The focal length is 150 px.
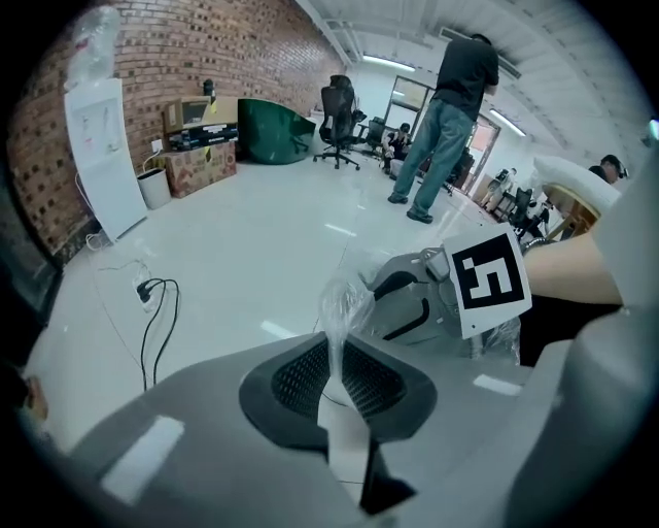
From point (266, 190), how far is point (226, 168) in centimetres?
51.4

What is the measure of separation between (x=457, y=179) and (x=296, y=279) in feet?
14.981

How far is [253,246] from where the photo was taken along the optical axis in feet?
2.164

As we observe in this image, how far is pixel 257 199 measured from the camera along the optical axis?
38.08 inches

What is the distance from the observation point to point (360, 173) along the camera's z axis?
2066 millimetres

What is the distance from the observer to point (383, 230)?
997mm

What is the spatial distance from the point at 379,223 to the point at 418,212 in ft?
1.556

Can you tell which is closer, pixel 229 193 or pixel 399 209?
pixel 229 193

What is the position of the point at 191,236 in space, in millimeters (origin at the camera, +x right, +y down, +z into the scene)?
(-696, -111, 615)

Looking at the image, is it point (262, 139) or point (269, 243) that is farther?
point (262, 139)

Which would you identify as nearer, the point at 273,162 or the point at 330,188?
the point at 330,188

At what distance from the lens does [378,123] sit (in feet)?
11.853

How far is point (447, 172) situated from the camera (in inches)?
37.07

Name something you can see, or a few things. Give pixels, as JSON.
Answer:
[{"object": "bag film", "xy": [337, 308]}]

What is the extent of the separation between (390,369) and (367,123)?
5493mm

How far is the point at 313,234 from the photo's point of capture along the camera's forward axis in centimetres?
80.8

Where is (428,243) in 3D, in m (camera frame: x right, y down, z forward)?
(0.713, -0.110, 1.028)

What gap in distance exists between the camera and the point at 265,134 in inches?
50.56
